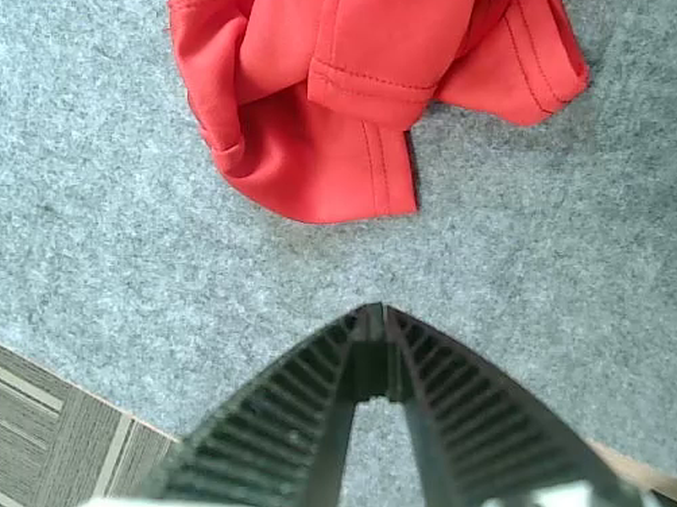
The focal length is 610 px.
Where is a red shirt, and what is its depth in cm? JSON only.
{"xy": [382, 28], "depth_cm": 20.8}
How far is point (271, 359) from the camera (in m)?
0.284
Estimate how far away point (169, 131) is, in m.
0.284
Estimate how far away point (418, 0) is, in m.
0.203
